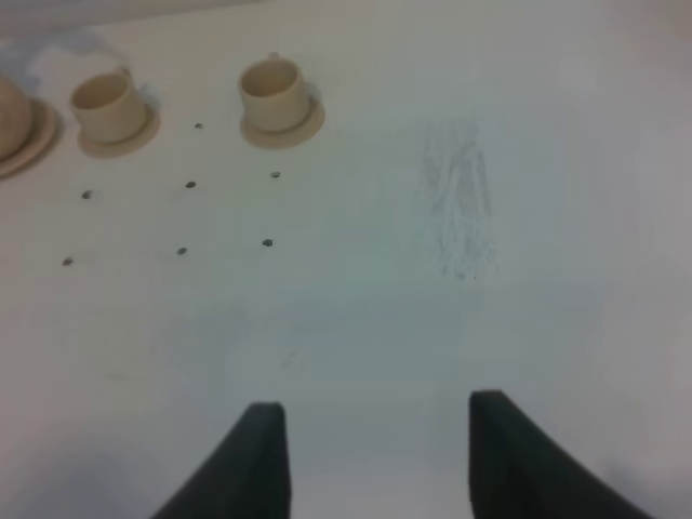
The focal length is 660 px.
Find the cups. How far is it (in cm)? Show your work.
Position in the image: (108, 106)
Edges: (97, 76), (122, 142)
Size in the image = sqrt((122 - 97)**2 + (142 - 76)**2) = 71 px
True size ~ 6.1 cm
Distance from the camera = focal length * true size / size in the image = 660 * 6.1 / 71 = 56.7 cm
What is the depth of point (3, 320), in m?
0.47
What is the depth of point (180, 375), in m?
0.42
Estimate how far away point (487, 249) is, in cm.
44.5
